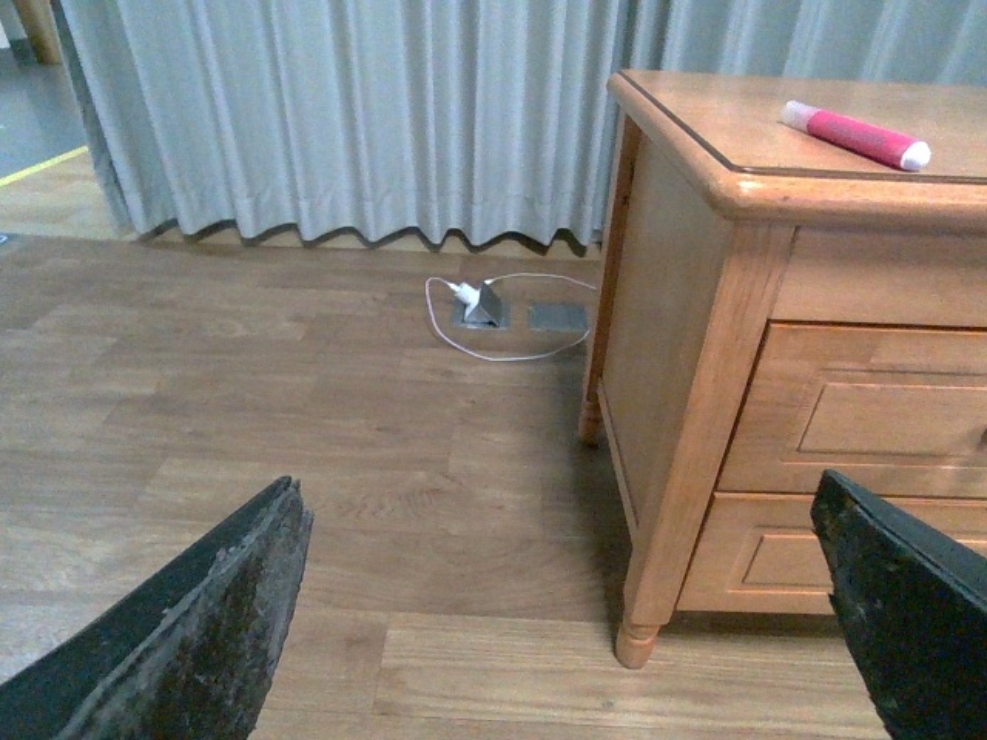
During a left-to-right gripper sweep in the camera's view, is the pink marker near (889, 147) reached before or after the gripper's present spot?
after

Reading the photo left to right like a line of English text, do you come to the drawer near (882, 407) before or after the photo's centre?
after

